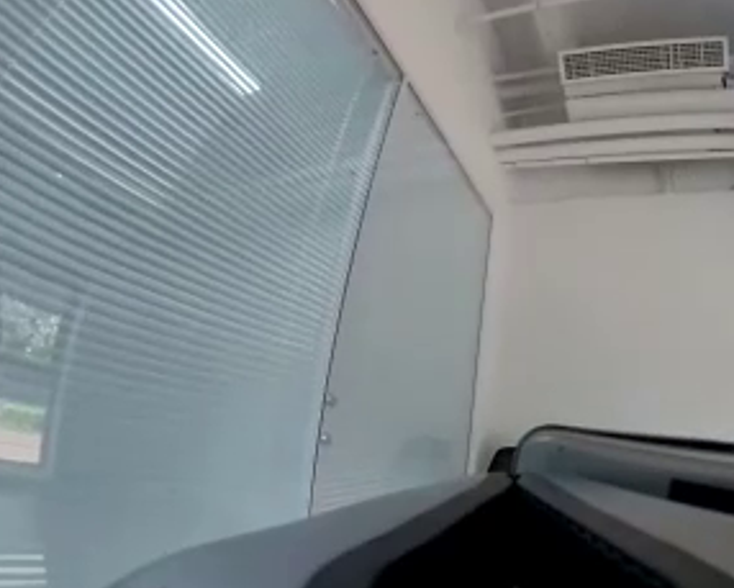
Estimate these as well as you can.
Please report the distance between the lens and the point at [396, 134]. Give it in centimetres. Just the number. 140
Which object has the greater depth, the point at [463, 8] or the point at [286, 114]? point at [463, 8]
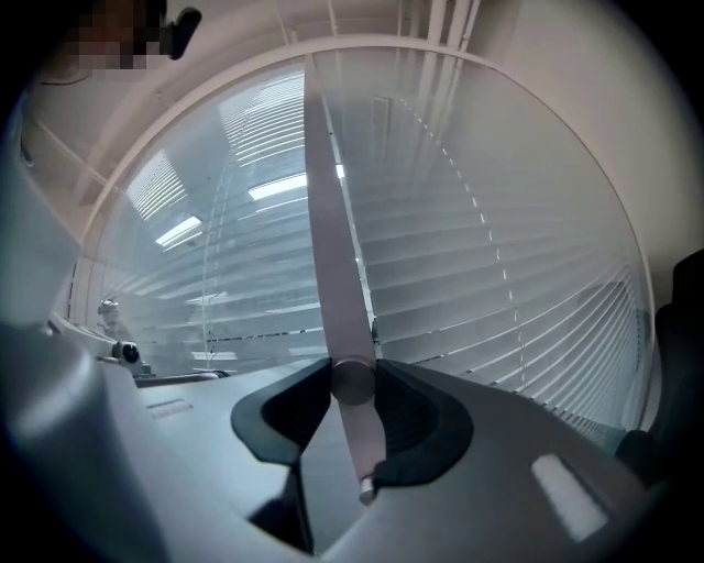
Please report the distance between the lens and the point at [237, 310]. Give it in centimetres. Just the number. 16
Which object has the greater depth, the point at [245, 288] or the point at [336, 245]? point at [245, 288]
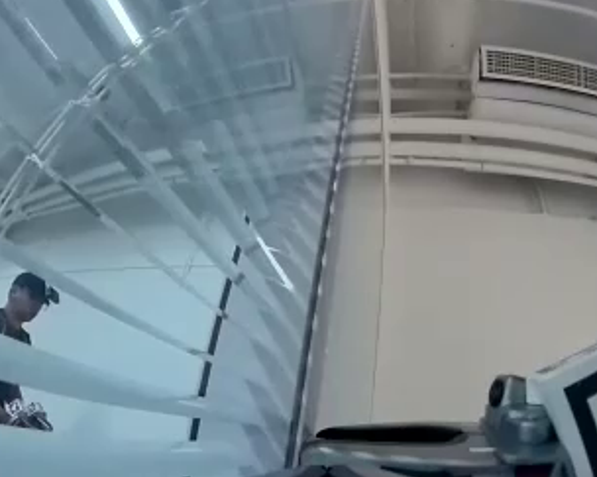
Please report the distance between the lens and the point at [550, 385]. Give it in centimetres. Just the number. 8
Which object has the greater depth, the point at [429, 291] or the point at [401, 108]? point at [401, 108]
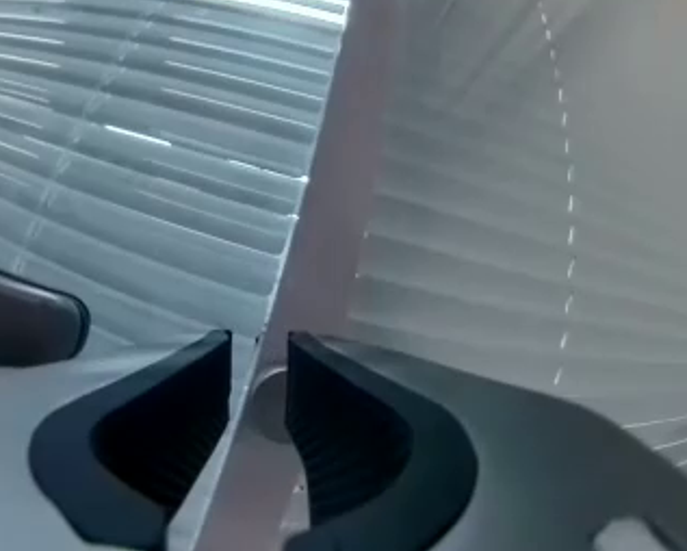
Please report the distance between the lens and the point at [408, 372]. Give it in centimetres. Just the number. 9
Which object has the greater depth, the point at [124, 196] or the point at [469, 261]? point at [469, 261]
